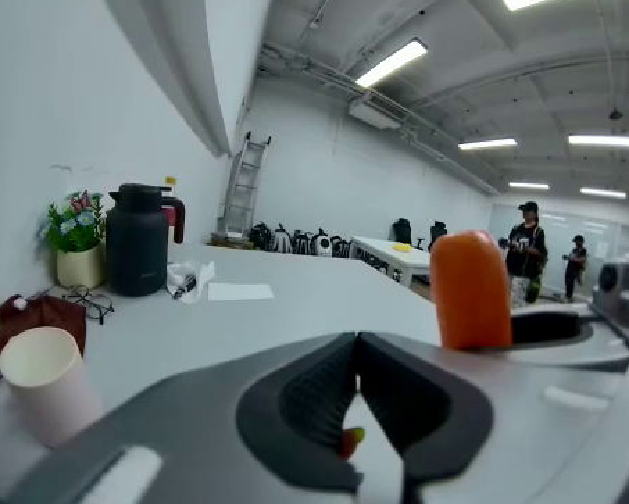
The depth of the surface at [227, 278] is 0.52 m.
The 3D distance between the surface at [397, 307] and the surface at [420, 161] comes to 3.85 m.
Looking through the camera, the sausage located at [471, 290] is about 0.09 m away.
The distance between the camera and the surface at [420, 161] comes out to 3.40 m.
